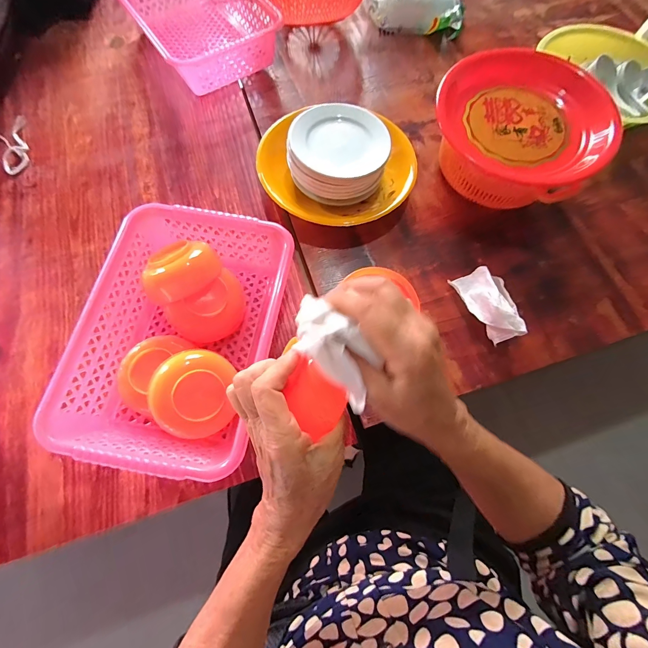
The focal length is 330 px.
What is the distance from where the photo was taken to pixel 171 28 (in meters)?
0.68

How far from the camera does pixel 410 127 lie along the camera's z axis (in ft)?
1.98

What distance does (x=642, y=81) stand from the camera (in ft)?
1.94

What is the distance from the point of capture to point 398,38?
27.81 inches

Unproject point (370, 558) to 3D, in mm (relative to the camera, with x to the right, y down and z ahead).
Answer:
(51, 261, 371)

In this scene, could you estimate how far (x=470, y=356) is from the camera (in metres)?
0.45

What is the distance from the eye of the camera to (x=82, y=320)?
377 millimetres

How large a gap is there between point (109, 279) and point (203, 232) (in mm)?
128

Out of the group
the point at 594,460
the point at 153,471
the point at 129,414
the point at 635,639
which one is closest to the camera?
the point at 635,639

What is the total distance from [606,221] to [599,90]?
7.50 inches

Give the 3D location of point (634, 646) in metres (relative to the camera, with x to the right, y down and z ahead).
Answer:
(0.186, 0.193, 0.200)

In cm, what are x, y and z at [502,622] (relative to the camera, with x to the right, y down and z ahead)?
(12.1, 20.3, 22.7)

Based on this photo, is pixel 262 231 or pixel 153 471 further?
pixel 262 231

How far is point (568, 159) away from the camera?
48.2 cm

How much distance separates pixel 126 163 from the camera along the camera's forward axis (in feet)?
1.82

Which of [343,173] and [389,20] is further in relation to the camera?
[389,20]

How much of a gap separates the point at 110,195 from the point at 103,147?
0.10m

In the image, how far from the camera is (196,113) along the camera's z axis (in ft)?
1.96

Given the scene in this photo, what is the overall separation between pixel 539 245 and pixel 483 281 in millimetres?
125

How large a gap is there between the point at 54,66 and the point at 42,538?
0.80m

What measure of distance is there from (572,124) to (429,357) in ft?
1.75

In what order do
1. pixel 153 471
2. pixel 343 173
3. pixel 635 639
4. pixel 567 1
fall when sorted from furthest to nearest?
1. pixel 567 1
2. pixel 343 173
3. pixel 153 471
4. pixel 635 639
